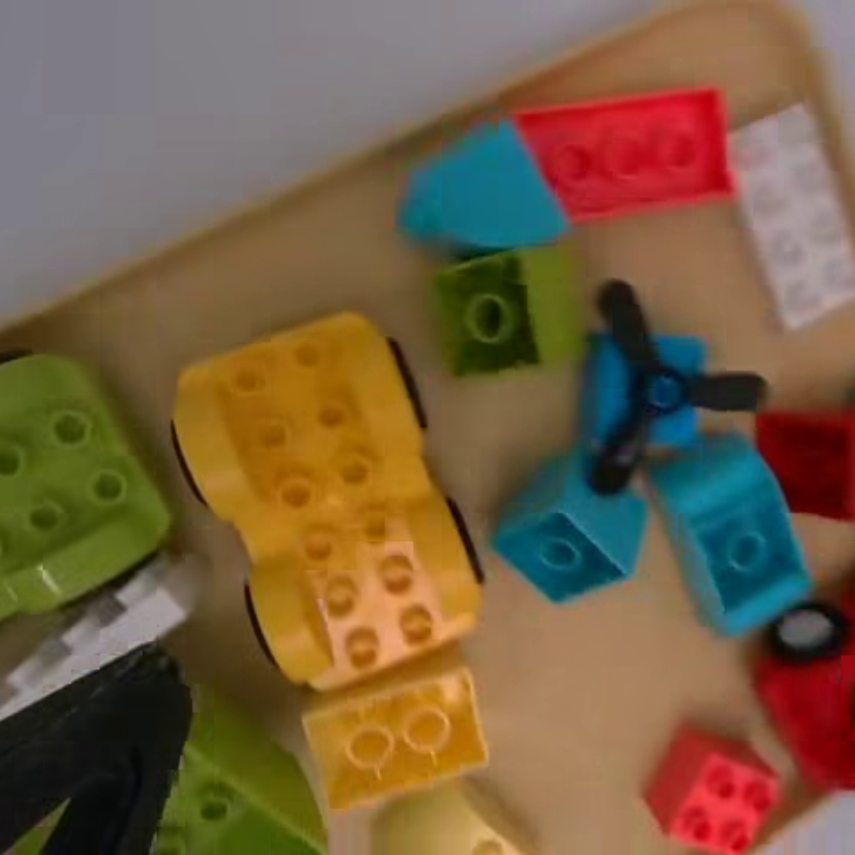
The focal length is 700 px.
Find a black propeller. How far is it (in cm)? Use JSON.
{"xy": [640, 398], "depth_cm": 20.1}
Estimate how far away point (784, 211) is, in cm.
22.2
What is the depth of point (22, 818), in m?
0.065
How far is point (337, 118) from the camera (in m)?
0.195
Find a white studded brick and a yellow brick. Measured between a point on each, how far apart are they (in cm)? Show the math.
White studded brick: at (800, 214), depth ≈ 22.4 cm
Yellow brick: at (396, 745), depth ≈ 19.9 cm
Offset in the image plane ≈ 20.4 cm
Depth offset = 22.4 - 19.9 = 2.5 cm
Total distance = sqrt(offset in the image plane^2 + depth offset^2) = sqrt(20.4^2 + 2.5^2) = 20.6 cm
